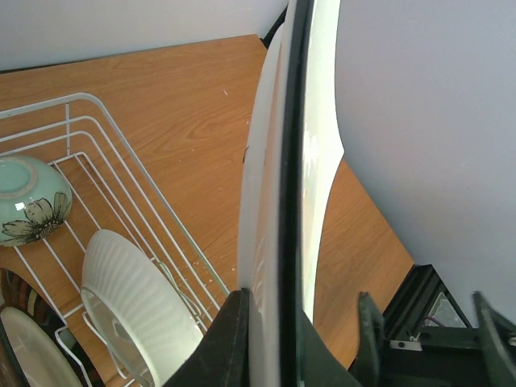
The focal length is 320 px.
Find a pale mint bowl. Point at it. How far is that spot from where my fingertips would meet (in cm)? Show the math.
Where the fingertips would meet: pixel (259, 309), depth ~ 9.5 cm
Pale mint bowl: pixel (35, 193), depth ~ 36.5 cm
Forward = object depth - fingertip depth = 36.5 - 9.5 = 27.0 cm
Right of the fingertips ~ -25.9 cm
Down from the fingertips ~ -3.6 cm
Straight-line distance = sqrt(forward**2 + right**2 + down**2) = sqrt(27.0**2 + (-25.9)**2 + (-3.6)**2) = 37.6 cm
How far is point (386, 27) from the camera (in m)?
0.664
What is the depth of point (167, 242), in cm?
48.4
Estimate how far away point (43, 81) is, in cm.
48.0
